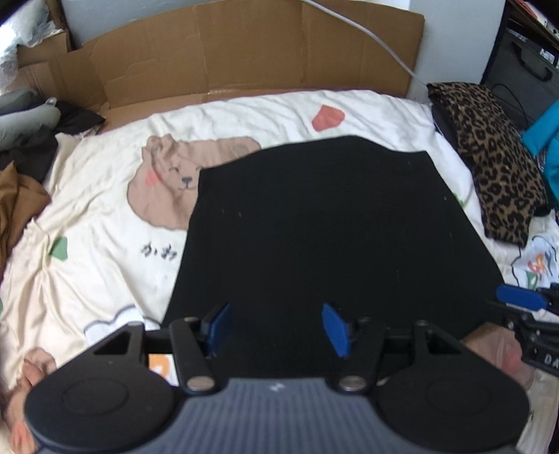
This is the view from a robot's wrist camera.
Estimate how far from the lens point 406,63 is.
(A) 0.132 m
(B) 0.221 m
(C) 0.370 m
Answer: (C)
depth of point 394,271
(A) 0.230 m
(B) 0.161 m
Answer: (A)
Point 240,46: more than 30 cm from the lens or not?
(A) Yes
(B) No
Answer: (A)
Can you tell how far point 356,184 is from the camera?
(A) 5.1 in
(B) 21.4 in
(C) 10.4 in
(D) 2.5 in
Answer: (C)
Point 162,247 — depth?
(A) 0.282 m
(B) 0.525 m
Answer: (A)
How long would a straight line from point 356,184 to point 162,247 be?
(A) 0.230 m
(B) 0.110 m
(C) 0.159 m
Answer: (A)
